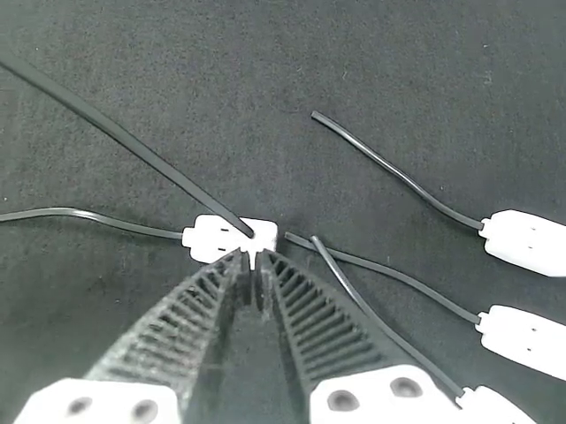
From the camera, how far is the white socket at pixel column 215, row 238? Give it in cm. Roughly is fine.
24

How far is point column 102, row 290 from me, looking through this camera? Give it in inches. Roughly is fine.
10

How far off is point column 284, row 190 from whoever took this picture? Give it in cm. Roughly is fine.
26

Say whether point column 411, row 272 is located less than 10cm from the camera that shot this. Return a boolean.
False

